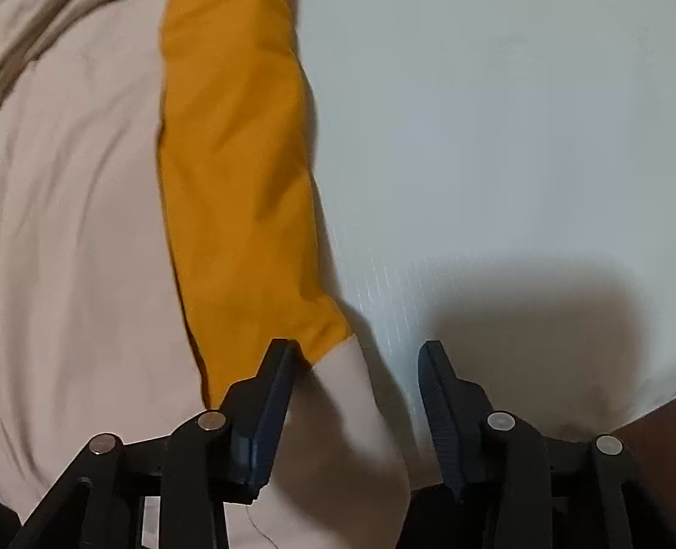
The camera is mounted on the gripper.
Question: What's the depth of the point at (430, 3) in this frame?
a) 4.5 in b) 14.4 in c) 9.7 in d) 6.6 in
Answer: d) 6.6 in

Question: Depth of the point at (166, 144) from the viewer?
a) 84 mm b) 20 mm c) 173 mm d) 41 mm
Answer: c) 173 mm

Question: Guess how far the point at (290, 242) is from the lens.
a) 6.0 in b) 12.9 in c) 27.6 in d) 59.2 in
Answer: a) 6.0 in

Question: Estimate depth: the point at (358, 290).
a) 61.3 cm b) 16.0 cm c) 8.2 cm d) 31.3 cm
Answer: b) 16.0 cm

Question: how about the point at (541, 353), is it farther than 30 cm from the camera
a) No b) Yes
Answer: a) No

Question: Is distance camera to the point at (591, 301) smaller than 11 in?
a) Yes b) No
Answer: a) Yes

